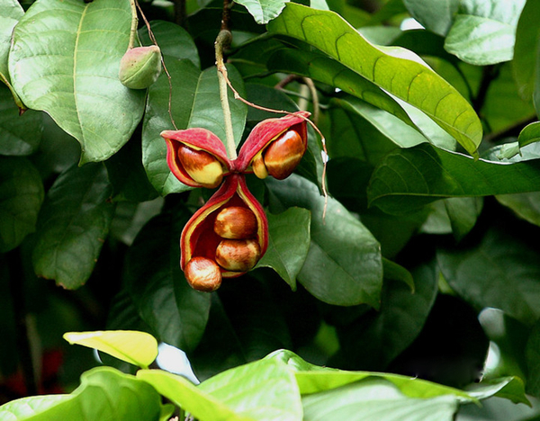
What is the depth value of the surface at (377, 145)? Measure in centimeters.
approx. 72.4 cm
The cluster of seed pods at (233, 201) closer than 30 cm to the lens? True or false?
false
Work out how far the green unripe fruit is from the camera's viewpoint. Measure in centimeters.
approx. 51.2 cm
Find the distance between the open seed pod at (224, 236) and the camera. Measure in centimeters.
approx. 49.0 cm
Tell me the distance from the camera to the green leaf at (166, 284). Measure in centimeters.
approx. 62.8 cm
